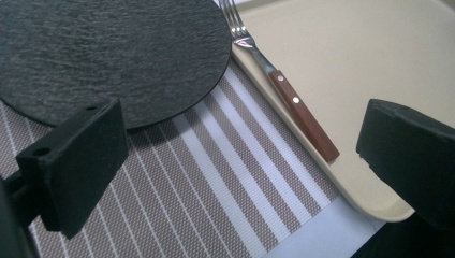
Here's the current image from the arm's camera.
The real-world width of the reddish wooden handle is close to 0.6 in.
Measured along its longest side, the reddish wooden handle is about 3.9 in.
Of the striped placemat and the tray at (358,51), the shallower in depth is the striped placemat.
